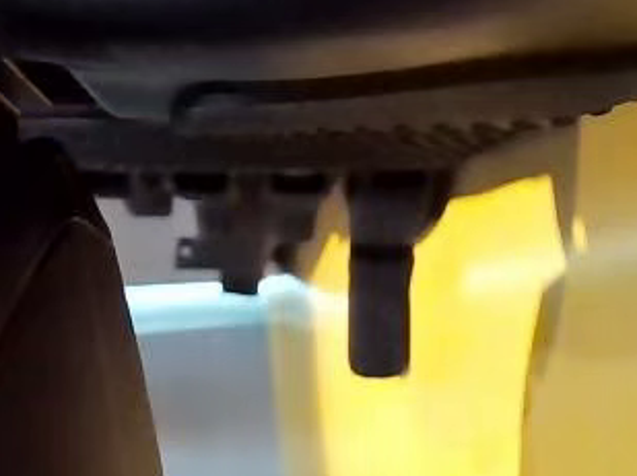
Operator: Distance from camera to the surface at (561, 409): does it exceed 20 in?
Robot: No.
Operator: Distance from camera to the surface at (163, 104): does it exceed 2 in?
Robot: Yes.
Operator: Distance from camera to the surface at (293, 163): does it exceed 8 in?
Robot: No.
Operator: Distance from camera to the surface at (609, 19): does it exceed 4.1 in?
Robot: No.
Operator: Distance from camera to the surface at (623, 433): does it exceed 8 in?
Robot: No.
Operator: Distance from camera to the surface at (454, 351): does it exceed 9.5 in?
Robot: No.
